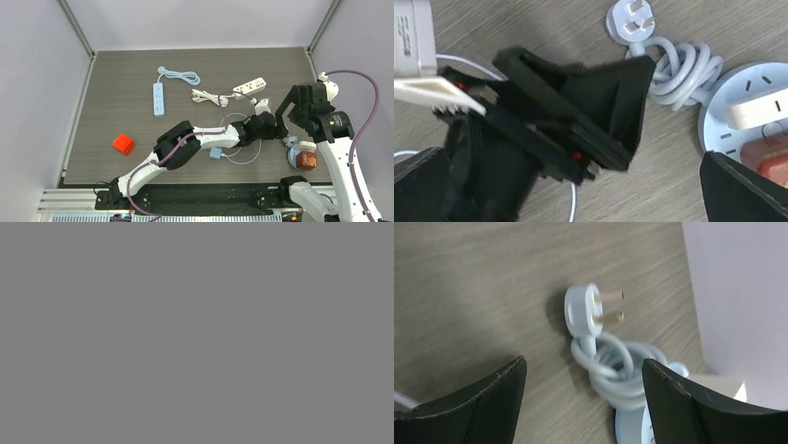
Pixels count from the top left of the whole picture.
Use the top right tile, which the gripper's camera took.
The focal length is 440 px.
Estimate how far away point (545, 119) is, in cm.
24.9
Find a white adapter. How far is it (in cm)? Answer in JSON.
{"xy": [777, 103], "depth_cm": 26.4}
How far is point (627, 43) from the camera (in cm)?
34.7
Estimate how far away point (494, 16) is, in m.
0.38
